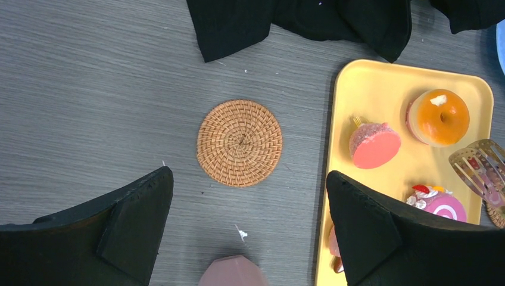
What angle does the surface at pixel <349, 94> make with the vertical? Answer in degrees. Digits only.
90

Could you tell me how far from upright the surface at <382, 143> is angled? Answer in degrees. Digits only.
59

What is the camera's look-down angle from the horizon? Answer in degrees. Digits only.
81

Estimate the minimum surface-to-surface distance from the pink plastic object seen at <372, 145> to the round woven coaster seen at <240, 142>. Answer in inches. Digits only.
2.8

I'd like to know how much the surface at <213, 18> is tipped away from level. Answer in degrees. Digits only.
30

